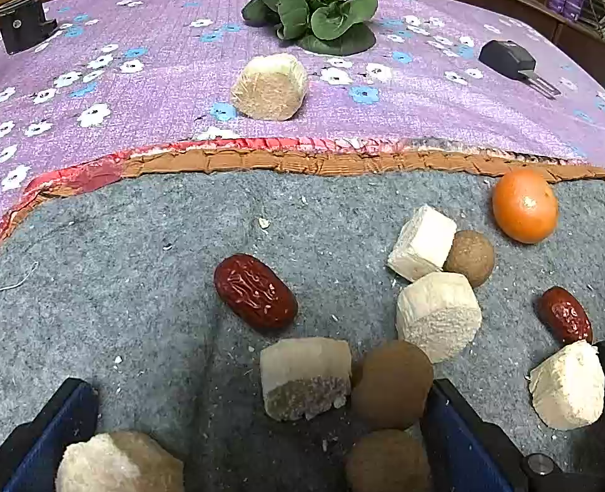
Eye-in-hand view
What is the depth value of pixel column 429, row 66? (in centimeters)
Approximately 29.6cm
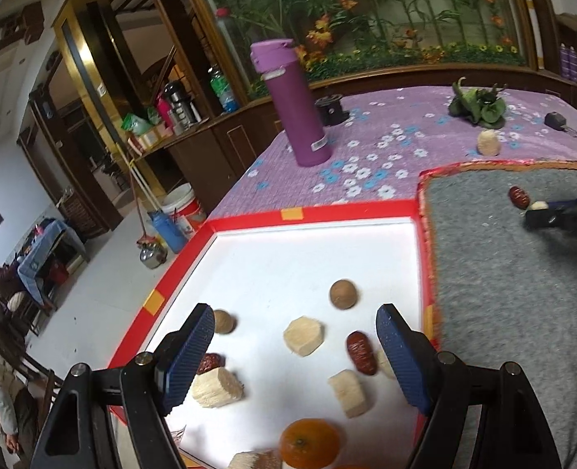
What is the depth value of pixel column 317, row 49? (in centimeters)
Approximately 111.0cm
